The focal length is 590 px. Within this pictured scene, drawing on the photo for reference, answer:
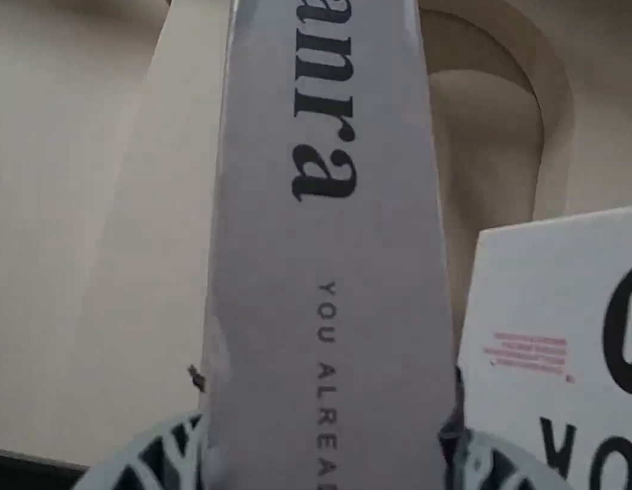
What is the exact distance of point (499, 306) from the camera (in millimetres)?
213

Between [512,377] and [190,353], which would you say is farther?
[190,353]

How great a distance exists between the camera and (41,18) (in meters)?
1.671

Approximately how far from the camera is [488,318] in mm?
218

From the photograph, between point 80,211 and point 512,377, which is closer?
point 512,377

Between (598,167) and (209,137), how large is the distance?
121.5cm

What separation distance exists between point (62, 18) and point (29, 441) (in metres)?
1.209

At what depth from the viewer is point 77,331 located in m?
1.404

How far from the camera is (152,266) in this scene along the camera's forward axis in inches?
57.66

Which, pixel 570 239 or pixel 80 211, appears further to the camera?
pixel 80 211

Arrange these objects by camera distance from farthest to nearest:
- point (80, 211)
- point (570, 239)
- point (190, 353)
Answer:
point (80, 211)
point (190, 353)
point (570, 239)

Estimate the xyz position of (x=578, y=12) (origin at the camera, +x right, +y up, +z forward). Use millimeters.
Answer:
(882, 785, 1887)

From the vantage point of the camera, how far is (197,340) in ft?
4.801

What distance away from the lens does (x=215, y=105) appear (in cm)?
155.8

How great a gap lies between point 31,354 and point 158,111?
2.421ft

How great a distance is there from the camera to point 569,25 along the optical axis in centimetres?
186.7

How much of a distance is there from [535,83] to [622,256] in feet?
6.647

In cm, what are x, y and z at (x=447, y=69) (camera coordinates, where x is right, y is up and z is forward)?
(44.3, 59.2, 195.5)

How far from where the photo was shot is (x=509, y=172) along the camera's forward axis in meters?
1.952

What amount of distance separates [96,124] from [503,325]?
5.449 ft

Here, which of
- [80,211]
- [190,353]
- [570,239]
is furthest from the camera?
[80,211]

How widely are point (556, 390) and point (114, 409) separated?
139.2 centimetres

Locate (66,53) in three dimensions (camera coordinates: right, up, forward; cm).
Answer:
(-73.0, 56.0, 167.3)
